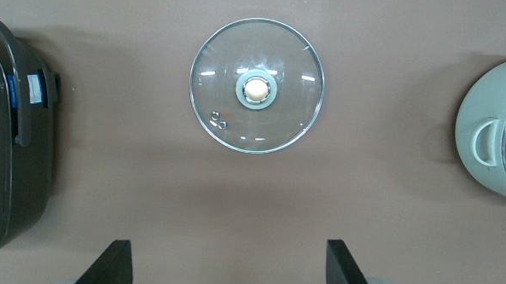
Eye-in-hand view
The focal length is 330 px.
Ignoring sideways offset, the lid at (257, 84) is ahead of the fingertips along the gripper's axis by 420 millimeters.
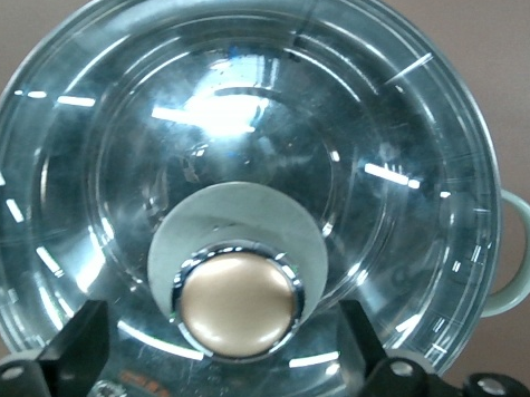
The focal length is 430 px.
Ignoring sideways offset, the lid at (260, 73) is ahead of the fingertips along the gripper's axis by 55 millimeters.
